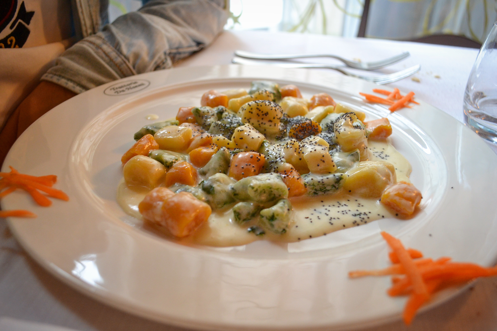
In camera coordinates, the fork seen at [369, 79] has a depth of 42.1 cm.
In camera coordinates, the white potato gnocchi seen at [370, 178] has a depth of 26.0 cm.
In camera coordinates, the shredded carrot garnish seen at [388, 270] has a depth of 19.7 cm.
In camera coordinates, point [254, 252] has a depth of 22.2 cm.
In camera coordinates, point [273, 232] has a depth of 23.0 cm.
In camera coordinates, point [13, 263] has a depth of 20.6 cm.
